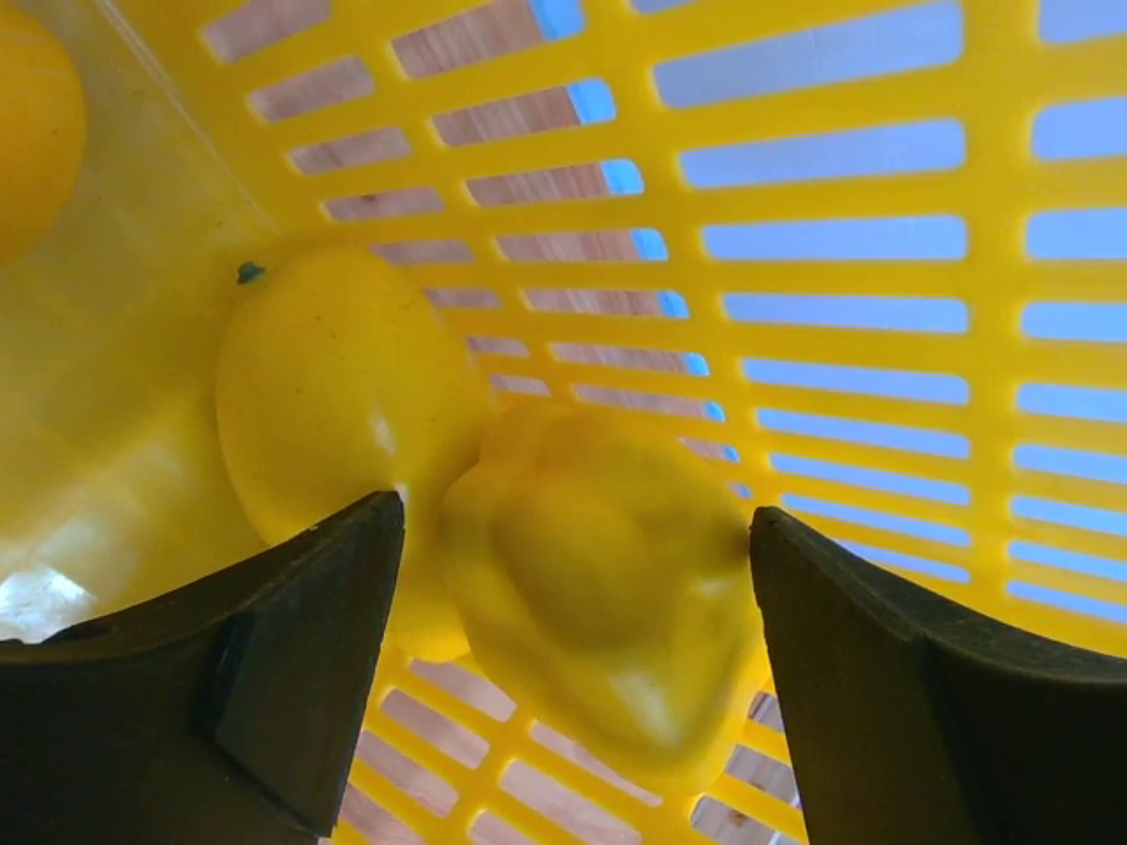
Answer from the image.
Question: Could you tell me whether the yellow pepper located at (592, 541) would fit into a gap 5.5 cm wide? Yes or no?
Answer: No

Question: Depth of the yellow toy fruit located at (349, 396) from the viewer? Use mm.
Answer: The distance between the lens and the yellow toy fruit located at (349, 396) is 147 mm.

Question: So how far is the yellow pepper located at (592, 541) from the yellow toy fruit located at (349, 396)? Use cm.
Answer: distance from the yellow pepper located at (592, 541) to the yellow toy fruit located at (349, 396) is roughly 6.1 cm

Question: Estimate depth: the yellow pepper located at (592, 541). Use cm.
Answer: In camera coordinates, the yellow pepper located at (592, 541) has a depth of 12.9 cm.

